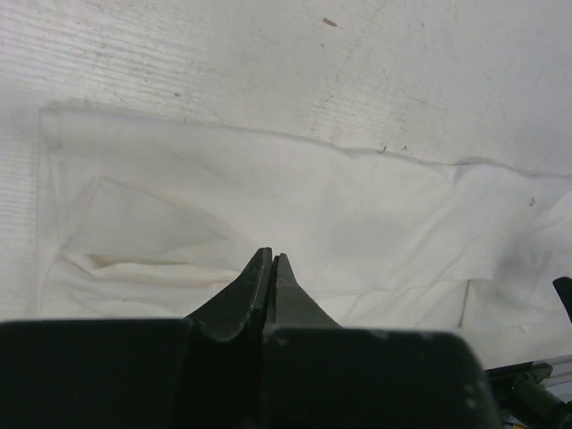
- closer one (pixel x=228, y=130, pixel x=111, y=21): pixel x=111, y=21
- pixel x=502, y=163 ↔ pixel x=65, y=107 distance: 41.1 centimeters
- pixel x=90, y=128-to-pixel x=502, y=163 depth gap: 17.5 centimeters
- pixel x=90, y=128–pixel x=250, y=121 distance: 10.3 centimeters
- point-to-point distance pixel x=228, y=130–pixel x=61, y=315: 16.9 centimeters
